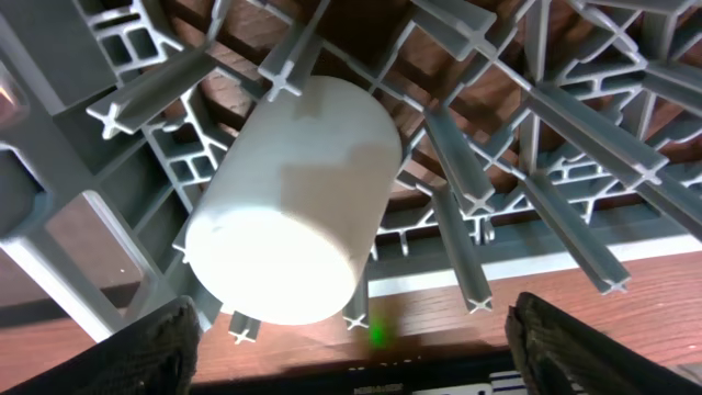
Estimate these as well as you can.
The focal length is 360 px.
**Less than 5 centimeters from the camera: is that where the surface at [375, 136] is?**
Nope

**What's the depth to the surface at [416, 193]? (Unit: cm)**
22.5 centimeters

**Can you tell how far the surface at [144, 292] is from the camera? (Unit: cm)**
17.6 centimeters

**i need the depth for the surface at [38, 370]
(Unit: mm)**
349 millimeters

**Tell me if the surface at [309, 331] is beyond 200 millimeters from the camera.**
Yep

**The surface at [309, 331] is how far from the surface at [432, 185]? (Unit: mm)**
179 millimeters

